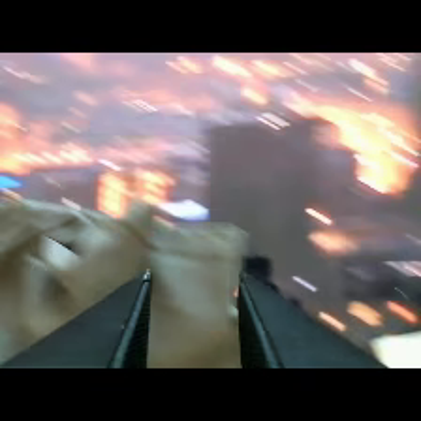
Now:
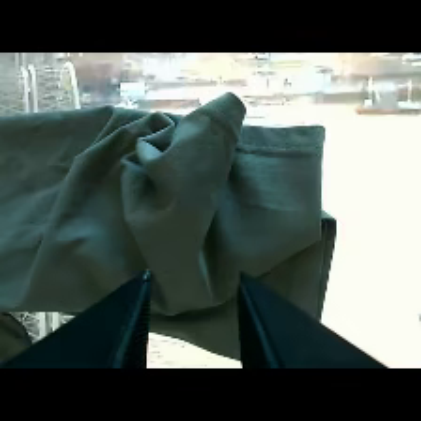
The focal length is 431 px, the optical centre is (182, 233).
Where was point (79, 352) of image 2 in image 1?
on the gripper
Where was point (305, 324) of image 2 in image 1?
on the gripper
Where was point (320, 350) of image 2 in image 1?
on the gripper
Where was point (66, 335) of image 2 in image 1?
on the gripper
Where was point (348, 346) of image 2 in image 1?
on the gripper
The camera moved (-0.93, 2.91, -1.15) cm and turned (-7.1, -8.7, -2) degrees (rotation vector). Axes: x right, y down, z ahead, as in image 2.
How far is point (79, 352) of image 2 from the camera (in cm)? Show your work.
Match in image 1: it moves with the camera, so can't triangulate
Depth ≈ 13.0 cm
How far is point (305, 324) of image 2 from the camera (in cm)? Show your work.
Match in image 1: it moves with the camera, so can't triangulate
Depth ≈ 14.9 cm
